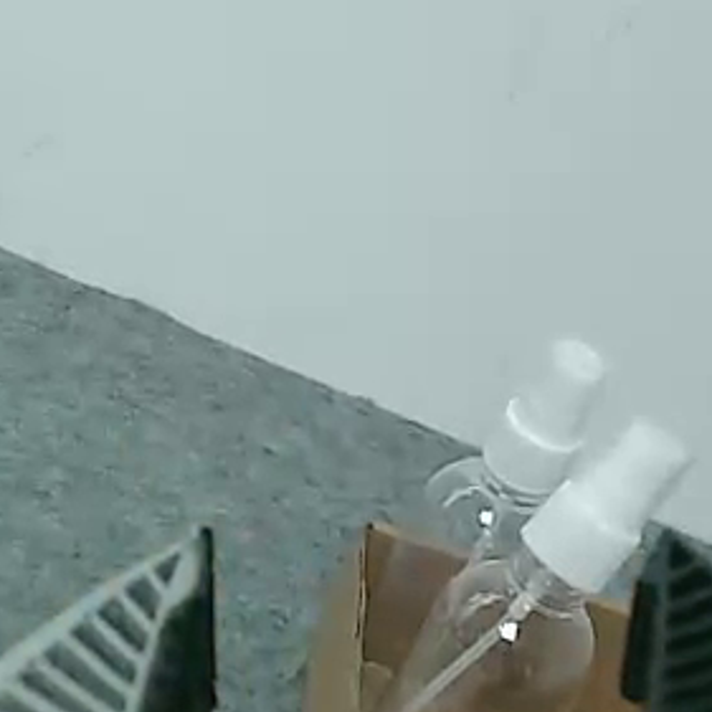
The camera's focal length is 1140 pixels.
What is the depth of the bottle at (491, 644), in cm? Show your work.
Real span ≈ 4.9 cm
Edge pixels: (432, 612), (578, 693)
Span in pixels = √((578 - 432)² + (693 - 612)²) = 167 px
Distance = focal length · real span / span in pixels = 1140 · 4.9 / 167 = 33.4 cm
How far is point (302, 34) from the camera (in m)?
0.556
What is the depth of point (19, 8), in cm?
57.7
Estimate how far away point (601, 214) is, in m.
0.566
